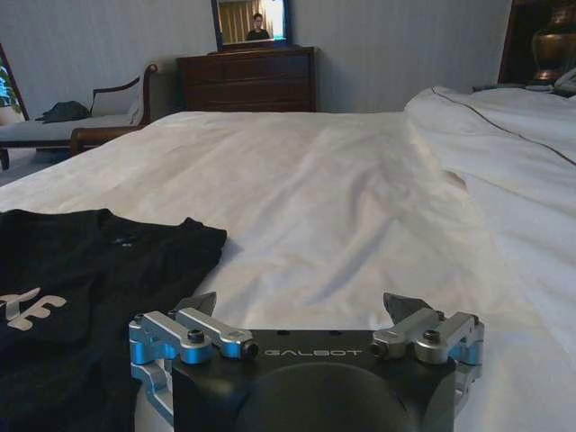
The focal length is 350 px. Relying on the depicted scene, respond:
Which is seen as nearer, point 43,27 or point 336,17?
point 336,17

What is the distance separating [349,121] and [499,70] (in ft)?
8.345

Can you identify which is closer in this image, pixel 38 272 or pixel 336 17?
pixel 38 272

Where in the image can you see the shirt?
(90, 261)

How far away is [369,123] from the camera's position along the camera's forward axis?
3.990ft

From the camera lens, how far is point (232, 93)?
2.991 m

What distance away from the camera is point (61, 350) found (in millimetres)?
335

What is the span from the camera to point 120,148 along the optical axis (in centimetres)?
108.9

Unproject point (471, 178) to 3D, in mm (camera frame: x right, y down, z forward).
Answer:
(309, -65, 577)

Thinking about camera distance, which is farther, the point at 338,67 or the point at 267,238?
the point at 338,67

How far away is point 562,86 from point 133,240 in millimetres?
1975

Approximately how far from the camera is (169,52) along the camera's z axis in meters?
3.403

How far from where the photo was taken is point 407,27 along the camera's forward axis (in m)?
2.999

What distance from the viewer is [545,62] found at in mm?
1853

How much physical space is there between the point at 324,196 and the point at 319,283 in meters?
0.231

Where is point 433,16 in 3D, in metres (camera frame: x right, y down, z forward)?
(1.259, -1.694, 2.934)

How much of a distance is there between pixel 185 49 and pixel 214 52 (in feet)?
1.577

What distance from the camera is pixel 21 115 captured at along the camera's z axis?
175.91 inches
